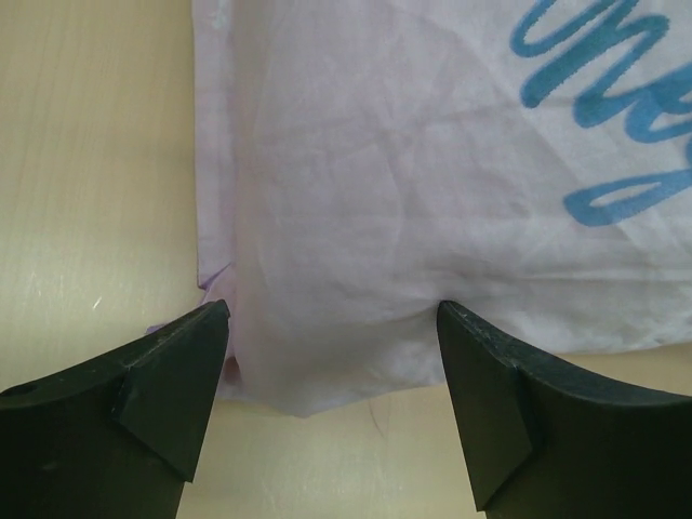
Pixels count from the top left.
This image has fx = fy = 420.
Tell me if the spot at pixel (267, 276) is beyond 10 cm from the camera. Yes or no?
yes
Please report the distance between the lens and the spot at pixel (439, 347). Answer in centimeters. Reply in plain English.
The estimated depth of the spot at pixel (439, 347) from the camera is 16.4 cm.
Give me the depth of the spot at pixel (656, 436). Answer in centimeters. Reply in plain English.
The camera sees the spot at pixel (656, 436) at a depth of 4.9 cm.
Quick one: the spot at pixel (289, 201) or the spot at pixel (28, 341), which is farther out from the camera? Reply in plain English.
Of the spot at pixel (28, 341) and the spot at pixel (289, 201), the more distant from the viewpoint is the spot at pixel (28, 341).
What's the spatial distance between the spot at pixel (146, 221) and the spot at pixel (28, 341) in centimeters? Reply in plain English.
The spot at pixel (146, 221) and the spot at pixel (28, 341) are 7.0 cm apart.
